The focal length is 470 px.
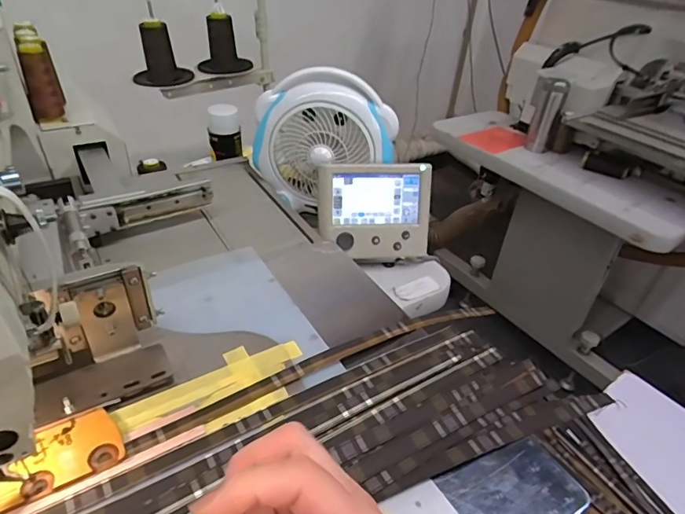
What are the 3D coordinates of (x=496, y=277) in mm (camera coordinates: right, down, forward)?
(570, 77, 1744)

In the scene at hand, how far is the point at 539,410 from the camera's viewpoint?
0.497 m

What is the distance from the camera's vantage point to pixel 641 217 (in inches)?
43.04

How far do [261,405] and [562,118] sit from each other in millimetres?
1292

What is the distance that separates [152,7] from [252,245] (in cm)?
51.6

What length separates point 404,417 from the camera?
1.493ft

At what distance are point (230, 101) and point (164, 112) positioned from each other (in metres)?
0.135

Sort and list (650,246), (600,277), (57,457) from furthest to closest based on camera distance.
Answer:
(600,277)
(650,246)
(57,457)

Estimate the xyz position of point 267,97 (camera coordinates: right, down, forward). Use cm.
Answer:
(-13.3, -28.3, 83.4)

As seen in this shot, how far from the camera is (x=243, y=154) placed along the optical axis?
1001 millimetres

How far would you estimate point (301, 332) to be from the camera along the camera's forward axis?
1.819 feet

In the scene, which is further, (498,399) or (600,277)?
(600,277)

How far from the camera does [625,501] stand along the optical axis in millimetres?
752

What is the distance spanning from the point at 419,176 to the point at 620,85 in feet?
3.453

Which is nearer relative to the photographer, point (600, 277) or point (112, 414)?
point (112, 414)

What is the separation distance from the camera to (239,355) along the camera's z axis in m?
0.514

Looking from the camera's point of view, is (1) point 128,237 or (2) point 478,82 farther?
(2) point 478,82

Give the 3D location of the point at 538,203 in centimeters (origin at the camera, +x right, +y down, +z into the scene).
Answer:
(56.2, -15.2, 134.7)

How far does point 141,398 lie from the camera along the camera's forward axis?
46.6cm

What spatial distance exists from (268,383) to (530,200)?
3.722 ft

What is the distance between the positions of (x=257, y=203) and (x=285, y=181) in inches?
4.22

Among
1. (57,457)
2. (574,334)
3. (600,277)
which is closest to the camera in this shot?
(57,457)

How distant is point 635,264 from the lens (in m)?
1.528
